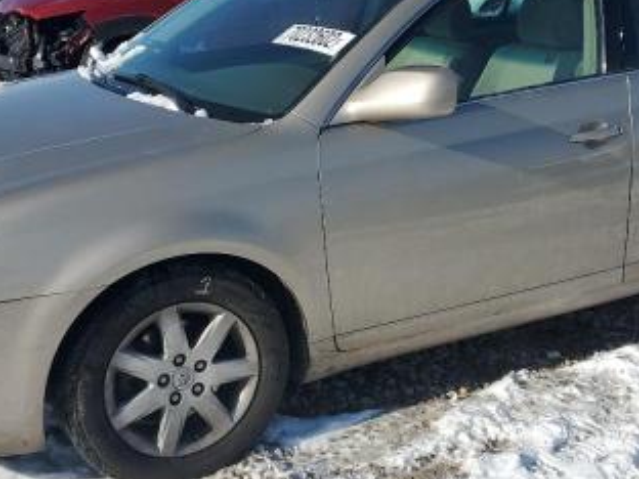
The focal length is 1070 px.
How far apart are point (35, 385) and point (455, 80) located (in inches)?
60.3

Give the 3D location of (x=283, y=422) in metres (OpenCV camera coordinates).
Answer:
(-0.12, 0.63, 3.67)

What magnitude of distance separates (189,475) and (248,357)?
1.32 feet

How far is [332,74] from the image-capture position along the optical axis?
343 centimetres

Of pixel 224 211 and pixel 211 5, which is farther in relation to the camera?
pixel 211 5

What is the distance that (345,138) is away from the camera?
3329 mm

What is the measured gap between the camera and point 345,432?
360 centimetres

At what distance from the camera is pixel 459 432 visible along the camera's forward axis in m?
3.55

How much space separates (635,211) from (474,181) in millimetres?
774

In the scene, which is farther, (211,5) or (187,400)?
(211,5)

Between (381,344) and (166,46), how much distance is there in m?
1.48

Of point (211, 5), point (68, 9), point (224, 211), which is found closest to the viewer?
point (224, 211)

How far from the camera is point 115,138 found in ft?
10.8

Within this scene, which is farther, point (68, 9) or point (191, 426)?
point (68, 9)

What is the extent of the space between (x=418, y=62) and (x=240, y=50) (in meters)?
0.71

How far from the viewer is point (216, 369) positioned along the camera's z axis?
3.25 metres

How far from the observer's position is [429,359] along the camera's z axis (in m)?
4.15

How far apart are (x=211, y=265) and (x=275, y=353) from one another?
357 millimetres

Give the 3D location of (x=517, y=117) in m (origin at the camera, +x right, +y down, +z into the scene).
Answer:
(0.68, -0.42, 3.63)

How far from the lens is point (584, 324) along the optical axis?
4512 mm

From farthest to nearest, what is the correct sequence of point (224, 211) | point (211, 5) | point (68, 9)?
point (68, 9) → point (211, 5) → point (224, 211)

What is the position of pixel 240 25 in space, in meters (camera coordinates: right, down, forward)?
(-0.30, -0.81, 4.03)

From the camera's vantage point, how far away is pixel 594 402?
3.75m
